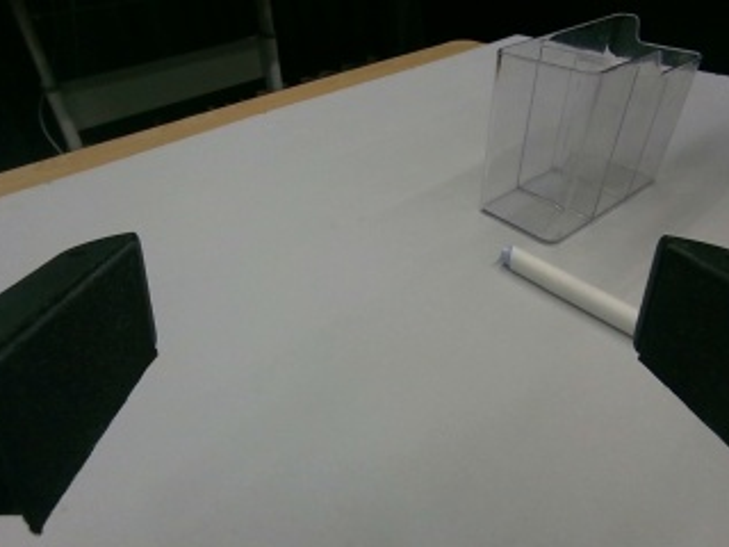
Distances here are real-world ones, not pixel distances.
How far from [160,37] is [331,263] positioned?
1.801 m

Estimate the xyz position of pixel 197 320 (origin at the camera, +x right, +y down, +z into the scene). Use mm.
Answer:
(-89, 25, 260)

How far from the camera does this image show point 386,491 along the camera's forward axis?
0.181 meters

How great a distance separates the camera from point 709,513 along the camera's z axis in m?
0.170

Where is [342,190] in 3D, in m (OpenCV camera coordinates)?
(-0.016, -0.062, 0.366)

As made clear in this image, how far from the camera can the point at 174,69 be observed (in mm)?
1604

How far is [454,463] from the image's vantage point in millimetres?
189

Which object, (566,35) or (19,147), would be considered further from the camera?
(19,147)

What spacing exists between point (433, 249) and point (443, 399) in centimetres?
11.4

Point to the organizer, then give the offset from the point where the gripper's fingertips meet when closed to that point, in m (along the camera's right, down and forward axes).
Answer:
(586, 119), offset (0.104, -0.084, 0.137)

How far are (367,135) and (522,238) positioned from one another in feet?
0.629

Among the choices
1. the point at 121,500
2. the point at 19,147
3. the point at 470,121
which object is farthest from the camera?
the point at 19,147

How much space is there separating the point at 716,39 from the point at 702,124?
29.5cm

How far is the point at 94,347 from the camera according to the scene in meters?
0.071

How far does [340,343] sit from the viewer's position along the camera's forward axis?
24.3 centimetres

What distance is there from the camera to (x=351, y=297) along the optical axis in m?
0.270

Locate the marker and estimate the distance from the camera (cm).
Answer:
[568, 288], 25.4 cm

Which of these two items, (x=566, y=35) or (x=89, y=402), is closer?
(x=89, y=402)

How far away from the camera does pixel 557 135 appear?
26.5 centimetres
